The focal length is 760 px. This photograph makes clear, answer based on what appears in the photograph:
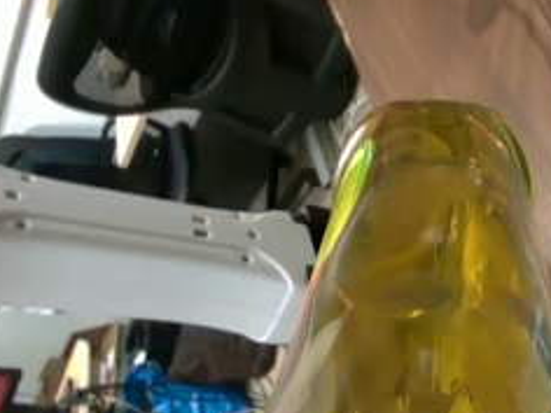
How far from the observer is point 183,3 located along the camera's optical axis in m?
1.534

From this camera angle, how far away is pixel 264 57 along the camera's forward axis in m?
1.627

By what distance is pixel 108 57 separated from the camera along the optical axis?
62.95 inches

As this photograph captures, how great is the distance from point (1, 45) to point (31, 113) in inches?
12.27

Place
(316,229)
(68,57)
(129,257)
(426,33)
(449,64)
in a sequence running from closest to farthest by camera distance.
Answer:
(129,257) → (316,229) → (449,64) → (426,33) → (68,57)

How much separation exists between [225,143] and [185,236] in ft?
7.709

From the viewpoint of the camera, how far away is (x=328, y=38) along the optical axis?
5.433 ft

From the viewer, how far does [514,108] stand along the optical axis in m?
0.549

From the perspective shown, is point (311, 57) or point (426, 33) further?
point (311, 57)

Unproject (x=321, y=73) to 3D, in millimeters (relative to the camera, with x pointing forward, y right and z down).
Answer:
(1690, 105, -295)

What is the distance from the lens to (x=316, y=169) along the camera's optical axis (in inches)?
104.38

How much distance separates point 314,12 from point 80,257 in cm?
130.7

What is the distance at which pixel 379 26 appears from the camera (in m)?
0.783

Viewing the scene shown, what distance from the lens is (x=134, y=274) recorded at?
15.39 inches

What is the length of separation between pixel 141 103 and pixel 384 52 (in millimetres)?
1067

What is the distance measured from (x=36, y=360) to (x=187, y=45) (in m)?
2.115

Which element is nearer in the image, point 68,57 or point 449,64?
point 449,64

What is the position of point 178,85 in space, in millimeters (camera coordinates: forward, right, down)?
(1701, -200, -263)

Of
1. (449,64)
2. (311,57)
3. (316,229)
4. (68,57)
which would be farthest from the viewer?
(311,57)

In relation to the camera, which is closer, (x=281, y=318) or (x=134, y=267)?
(x=134, y=267)

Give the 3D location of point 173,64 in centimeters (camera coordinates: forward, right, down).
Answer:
(165.3, -20.4, -29.9)

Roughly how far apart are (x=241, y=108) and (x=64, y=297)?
4.480 feet

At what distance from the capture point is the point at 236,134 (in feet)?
9.077
